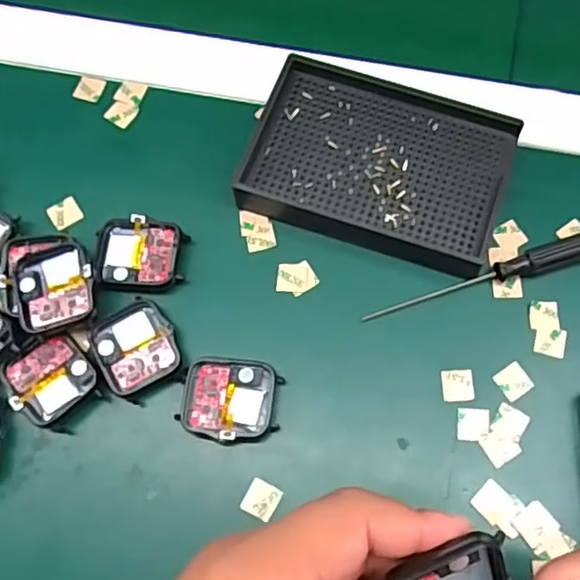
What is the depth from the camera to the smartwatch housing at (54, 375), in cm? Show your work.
Opposite edges: (11, 407), (82, 351)
True span across the view ≈ 4.4 cm
Span in the image = √((82 - 11)² + (407 - 351)²) = 90 px
Focal length ≈ 630 px
Depth = focal length × true span / span in the image = 630 × 4.4 / 90 = 30.8 cm
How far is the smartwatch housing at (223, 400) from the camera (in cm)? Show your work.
Opposite edges: (185, 382), (284, 382)
True span across the view ≈ 4.8 cm
Span in the image = 284 - 185 = 99 px
Depth = focal length × true span / span in the image = 630 × 4.8 / 99 = 30.5 cm
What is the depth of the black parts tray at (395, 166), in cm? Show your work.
Opposite edges: (256, 130), (499, 202)
True span across the view ≈ 14.0 cm
Span in the image = √((499 - 256)² + (202 - 130)²) = 253 px
Depth = focal length × true span / span in the image = 630 × 14.0 / 253 = 34.9 cm
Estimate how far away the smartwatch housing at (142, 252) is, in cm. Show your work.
Opposite edges: (97, 239), (191, 239)
True span across the view ≈ 4.9 cm
Span in the image = 191 - 97 = 94 px
Depth = focal length × true span / span in the image = 630 × 4.9 / 94 = 32.8 cm
